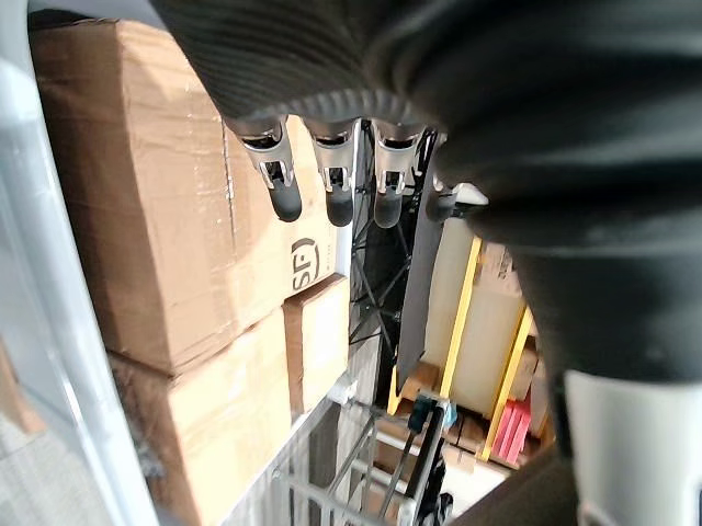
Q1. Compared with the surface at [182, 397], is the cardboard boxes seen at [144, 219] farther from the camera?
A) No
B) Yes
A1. A) No

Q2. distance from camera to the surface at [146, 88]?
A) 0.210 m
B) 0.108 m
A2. A) 0.210 m

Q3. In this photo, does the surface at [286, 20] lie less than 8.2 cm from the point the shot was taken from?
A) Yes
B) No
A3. A) Yes

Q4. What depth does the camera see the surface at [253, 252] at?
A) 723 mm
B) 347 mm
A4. B) 347 mm

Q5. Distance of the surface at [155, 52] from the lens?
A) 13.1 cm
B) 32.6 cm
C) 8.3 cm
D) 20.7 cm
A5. D) 20.7 cm

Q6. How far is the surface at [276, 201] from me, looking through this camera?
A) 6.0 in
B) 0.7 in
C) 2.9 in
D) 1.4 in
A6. A) 6.0 in

